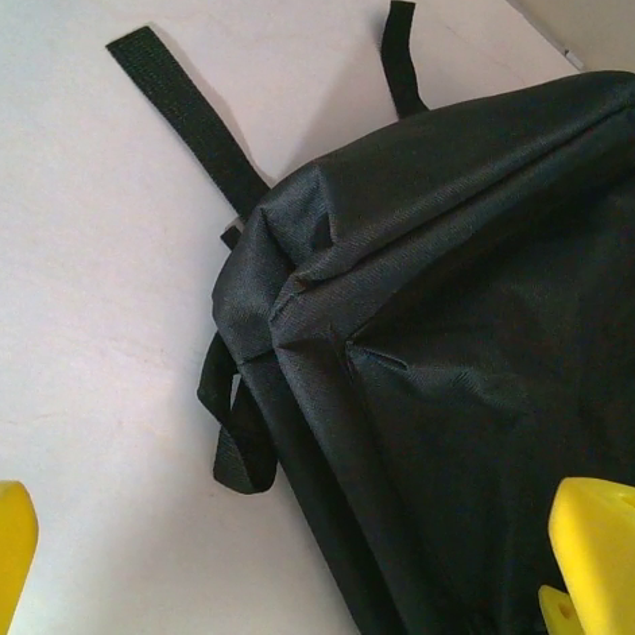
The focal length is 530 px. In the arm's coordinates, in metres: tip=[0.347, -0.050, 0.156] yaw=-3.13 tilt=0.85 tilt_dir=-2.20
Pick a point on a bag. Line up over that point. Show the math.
Bag: pixel (461, 321)
Spot straight below the gripper: (93, 460)
Error right in the picture: about 0.118 m
Error up in the picture: about 0.052 m
Picture right, in the arm's axes = (cos(yaw), sin(yaw)) = (cos(-3.13), sin(-3.13)) = (-1.000, -0.012)
Picture up, in the arm's axes = (-sin(yaw), cos(yaw)) = (0.012, -1.000)
Move = error right * picture right + error up * picture up = 0.118 * (-1.000, -0.012) + 0.052 * (0.012, -1.000) = (-0.117, -0.053) m
Goal = tip + move = (0.347, -0.050) + (-0.117, -0.053) = (0.230, -0.103) m
Distance to move = sqrt((-0.117)^2 + (-0.053)^2) = 0.128 m
Lined up before moving (within 0.02 m)? 0.128 >= 0.02, so no
